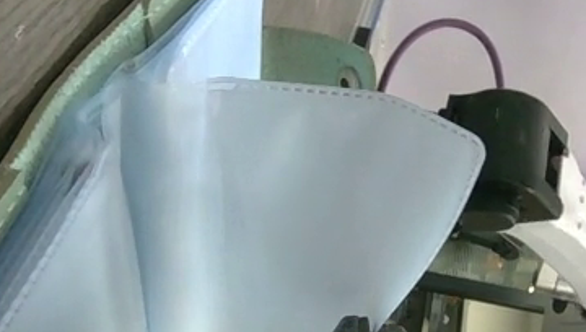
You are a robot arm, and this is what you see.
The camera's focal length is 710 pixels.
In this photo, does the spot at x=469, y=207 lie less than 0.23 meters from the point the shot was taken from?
no
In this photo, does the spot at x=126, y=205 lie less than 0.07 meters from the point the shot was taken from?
no
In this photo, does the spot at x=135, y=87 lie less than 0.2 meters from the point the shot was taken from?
yes
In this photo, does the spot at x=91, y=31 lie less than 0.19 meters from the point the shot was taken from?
yes
